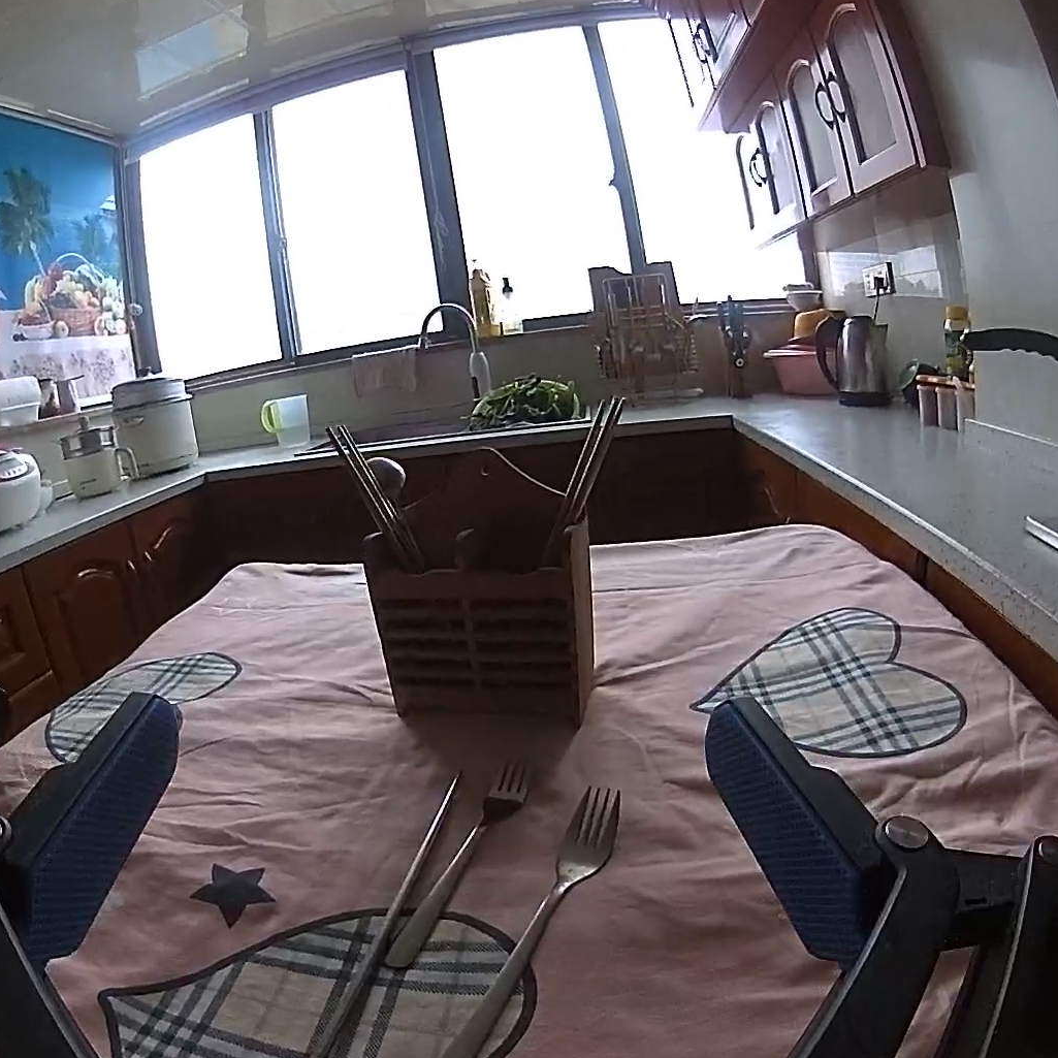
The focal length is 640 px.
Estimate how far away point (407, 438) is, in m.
1.724
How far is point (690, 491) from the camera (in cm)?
143.8
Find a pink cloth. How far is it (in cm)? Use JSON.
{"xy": [673, 976], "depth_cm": 20.0}
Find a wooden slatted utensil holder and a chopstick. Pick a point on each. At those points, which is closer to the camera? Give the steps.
Wooden slatted utensil holder: at (478, 636), depth ≈ 42.2 cm
Chopstick: at (358, 986), depth ≈ 22.2 cm
Comparison: 22.2 < 42.2
Closer to the camera: chopstick
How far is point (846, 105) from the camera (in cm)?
85.3
